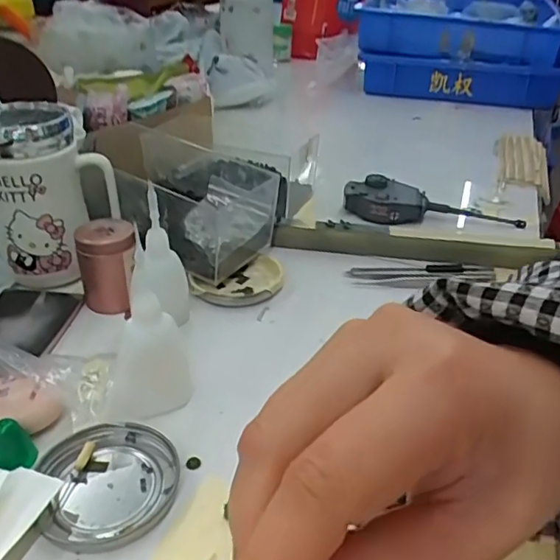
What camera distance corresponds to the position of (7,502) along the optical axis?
0.949ft

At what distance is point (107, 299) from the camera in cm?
45.0

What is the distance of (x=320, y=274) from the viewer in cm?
51.7

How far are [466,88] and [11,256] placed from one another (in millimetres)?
854

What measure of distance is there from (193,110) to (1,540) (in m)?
0.55

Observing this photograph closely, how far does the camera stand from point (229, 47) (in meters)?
1.09

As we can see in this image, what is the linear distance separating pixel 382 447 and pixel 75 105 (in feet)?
1.87

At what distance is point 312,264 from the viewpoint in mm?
528

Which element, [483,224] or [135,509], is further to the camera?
[483,224]

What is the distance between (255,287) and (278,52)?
0.95 m

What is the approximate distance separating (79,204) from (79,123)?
0.13 metres

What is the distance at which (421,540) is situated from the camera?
144 millimetres

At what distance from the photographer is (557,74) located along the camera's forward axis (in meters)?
0.97

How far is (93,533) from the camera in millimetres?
294

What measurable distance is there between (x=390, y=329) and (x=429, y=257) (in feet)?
1.32

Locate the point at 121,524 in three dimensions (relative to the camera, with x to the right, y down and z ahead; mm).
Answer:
(-82, 127, 300)

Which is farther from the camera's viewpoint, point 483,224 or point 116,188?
point 483,224

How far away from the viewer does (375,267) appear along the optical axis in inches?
20.68

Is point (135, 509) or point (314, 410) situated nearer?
point (314, 410)

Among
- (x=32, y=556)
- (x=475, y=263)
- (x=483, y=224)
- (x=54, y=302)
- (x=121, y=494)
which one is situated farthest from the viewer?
(x=483, y=224)

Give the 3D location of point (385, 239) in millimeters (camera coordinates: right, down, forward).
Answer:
(99, -37, 536)

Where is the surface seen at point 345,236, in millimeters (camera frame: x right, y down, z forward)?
(62, -41, 545)

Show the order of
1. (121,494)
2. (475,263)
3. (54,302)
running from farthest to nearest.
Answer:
(475,263), (54,302), (121,494)
